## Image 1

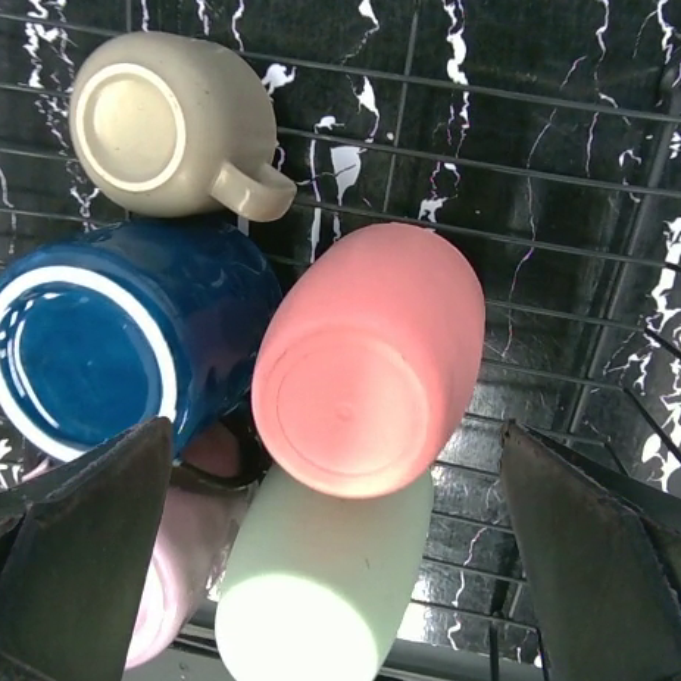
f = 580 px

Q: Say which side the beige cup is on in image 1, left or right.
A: left
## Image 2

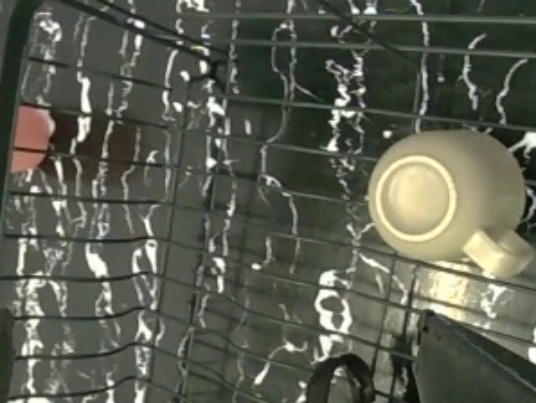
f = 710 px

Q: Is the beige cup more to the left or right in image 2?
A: right
